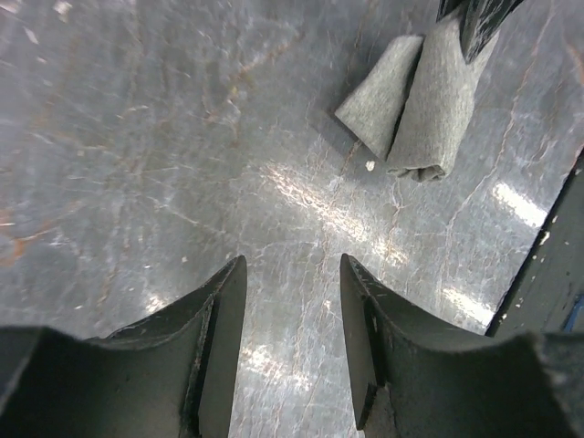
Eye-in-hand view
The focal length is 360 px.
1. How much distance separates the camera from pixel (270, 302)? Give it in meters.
0.229 m from the camera.
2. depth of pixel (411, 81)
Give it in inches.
That's 8.2 in.
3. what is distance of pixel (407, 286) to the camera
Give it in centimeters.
I'd estimate 25.4 cm.
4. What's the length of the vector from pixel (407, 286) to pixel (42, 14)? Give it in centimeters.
27.7 cm
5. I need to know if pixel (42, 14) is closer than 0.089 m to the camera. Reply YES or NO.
NO
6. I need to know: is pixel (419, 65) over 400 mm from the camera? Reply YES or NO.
NO
